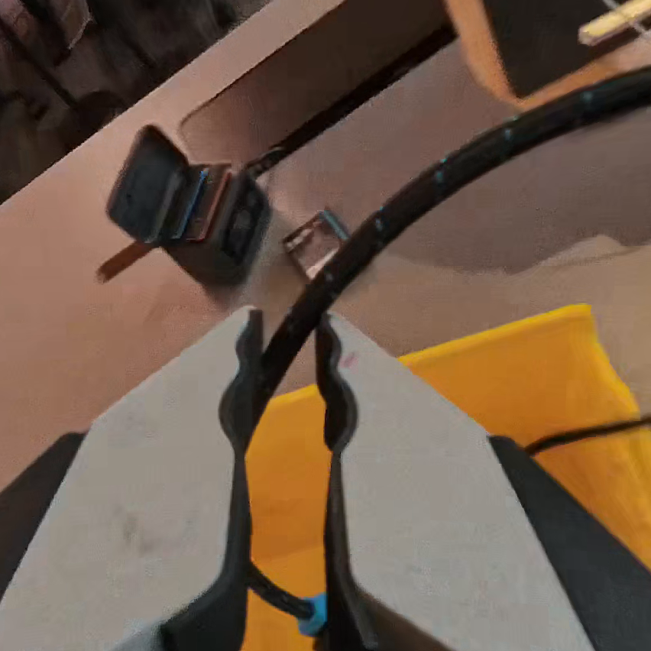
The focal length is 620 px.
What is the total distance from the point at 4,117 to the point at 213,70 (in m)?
1.968

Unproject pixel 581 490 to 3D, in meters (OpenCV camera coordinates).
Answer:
(0.123, 0.081, 0.301)

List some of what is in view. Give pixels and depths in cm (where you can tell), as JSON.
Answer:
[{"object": "yellow bin", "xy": [613, 442], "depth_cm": 23.9}, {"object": "small metal clip", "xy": [312, 236], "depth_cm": 42.5}, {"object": "black open case", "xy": [185, 212], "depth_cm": 41.9}, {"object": "thin black braided cable", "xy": [550, 109]}]

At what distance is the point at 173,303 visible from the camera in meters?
0.459

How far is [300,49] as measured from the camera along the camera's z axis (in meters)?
0.536

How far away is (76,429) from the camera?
17.33 inches

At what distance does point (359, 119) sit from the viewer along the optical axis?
47.3 centimetres

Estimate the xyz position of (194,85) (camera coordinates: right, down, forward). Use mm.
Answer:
(-121, -214, 569)

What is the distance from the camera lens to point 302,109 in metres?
0.502

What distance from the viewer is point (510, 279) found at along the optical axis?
371 mm

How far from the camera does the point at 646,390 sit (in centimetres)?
31.6

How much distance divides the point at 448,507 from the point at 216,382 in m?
0.045

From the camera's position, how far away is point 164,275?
1.562ft
